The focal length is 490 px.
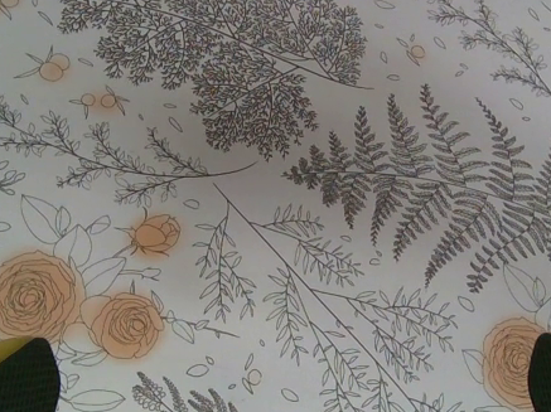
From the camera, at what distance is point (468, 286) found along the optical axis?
22.9 centimetres

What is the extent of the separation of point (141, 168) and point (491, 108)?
0.587 feet

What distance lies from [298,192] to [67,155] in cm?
10.6

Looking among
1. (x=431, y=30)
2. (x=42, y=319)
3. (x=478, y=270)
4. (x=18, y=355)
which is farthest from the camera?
(x=431, y=30)

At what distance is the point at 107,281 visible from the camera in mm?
212

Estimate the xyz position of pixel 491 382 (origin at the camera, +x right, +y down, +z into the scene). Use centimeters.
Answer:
(9.6, 7.8, 22.0)

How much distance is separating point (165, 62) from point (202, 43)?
0.82 inches

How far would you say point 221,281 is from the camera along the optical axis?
217 mm

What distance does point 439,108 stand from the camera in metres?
0.248

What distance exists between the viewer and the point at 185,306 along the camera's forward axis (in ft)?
0.699

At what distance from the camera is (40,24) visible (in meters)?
0.234

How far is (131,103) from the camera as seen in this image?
0.230m

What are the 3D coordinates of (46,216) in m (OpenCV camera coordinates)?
(-0.100, 0.004, 0.215)

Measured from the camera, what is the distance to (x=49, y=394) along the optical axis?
9.5 cm

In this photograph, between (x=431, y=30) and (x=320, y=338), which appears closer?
(x=320, y=338)

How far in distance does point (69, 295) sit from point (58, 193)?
45 mm

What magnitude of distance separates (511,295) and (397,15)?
0.506 feet

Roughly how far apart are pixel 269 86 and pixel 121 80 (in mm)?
71

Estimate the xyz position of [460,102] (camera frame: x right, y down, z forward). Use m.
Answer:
(0.096, -0.054, 0.251)

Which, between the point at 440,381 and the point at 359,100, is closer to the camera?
the point at 440,381

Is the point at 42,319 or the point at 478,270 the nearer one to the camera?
the point at 42,319

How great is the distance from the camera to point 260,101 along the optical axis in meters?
0.238

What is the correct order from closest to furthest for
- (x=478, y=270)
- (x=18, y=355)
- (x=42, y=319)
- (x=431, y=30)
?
(x=18, y=355)
(x=42, y=319)
(x=478, y=270)
(x=431, y=30)
